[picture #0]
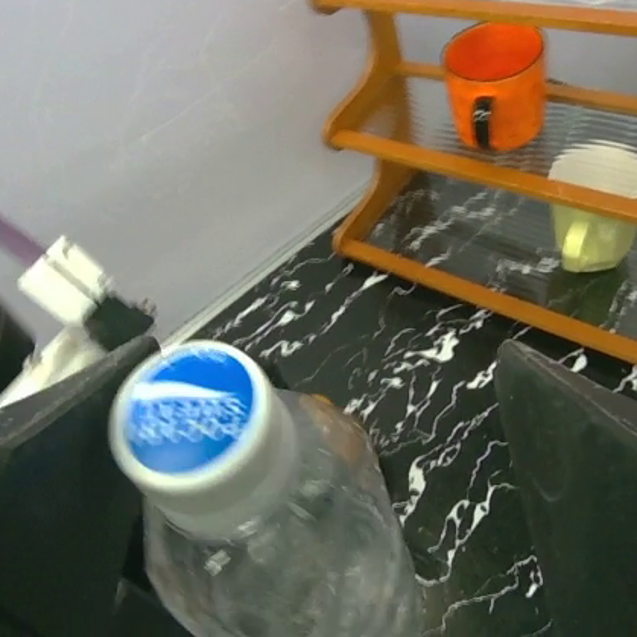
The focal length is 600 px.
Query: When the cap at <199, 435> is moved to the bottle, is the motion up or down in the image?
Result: Down
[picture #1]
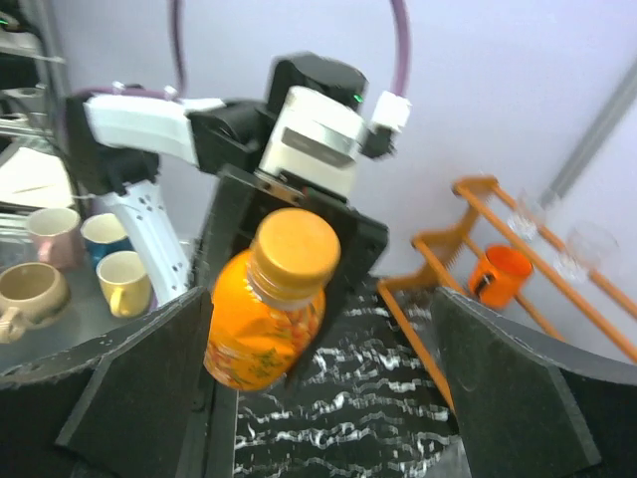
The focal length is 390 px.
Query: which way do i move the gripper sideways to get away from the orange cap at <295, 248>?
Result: Right
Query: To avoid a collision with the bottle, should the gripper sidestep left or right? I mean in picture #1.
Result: Right
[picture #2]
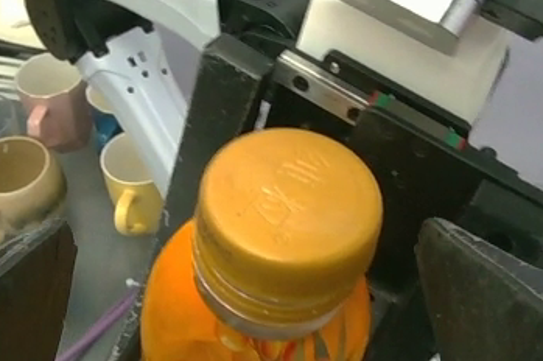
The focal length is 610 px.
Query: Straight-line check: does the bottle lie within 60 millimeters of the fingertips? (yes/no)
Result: Yes
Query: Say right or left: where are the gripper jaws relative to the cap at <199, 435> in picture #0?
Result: Right
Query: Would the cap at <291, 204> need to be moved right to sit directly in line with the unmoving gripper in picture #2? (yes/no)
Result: No
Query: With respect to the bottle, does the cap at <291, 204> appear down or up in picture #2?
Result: Up
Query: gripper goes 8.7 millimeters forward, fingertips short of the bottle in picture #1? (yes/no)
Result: Yes
